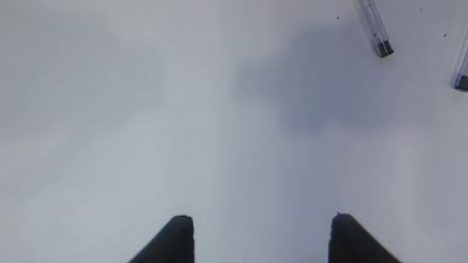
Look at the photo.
- Which way and how far, horizontally and vertically, to line the fingers up with the pen at (465, 70), in cm? Leave out the unit. Use signs: + is right and down.
= 13.0, -1.7
- would 28 cm of forward travel leave the gripper short of the pen at (465, 70)
Reply YES or NO.
= NO
